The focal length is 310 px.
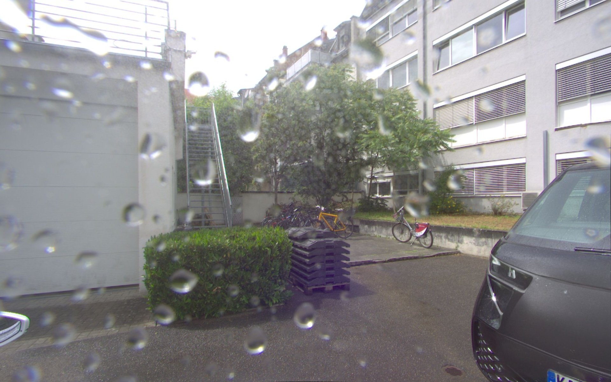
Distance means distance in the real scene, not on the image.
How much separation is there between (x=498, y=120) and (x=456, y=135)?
1.99 meters

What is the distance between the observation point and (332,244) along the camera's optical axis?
509 cm

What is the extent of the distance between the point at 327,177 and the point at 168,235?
10746mm

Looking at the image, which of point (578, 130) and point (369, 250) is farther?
point (578, 130)

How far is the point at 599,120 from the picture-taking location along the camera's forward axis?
1019cm

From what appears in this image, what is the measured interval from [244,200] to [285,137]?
5.16m

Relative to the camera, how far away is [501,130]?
1295 centimetres

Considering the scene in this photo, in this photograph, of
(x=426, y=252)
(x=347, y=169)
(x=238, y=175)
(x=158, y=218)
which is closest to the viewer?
(x=158, y=218)

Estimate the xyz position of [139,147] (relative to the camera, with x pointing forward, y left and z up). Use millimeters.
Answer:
(5648, 3002, 850)

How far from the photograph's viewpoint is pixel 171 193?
5.70 m

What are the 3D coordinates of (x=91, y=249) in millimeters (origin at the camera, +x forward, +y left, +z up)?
(5863, 4026, -949)

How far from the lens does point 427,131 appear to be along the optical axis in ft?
42.2

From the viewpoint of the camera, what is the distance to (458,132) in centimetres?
1472

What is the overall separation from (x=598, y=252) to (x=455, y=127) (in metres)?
14.1

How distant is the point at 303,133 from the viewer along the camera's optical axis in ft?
43.3

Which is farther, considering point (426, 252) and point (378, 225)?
point (378, 225)

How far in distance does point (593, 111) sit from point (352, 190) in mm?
10300

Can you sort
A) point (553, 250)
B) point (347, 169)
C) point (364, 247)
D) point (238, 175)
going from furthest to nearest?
1. point (238, 175)
2. point (347, 169)
3. point (364, 247)
4. point (553, 250)

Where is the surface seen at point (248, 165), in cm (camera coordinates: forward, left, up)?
(1702, 314, 165)

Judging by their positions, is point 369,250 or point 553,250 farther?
point 369,250

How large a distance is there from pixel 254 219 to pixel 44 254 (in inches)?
484

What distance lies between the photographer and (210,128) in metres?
13.7

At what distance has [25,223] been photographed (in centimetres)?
551
